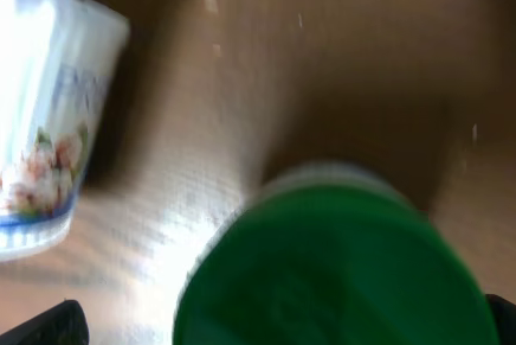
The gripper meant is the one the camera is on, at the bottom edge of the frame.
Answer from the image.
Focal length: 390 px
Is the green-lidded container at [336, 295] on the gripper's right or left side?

For the green-lidded container at [336, 295], it's right.

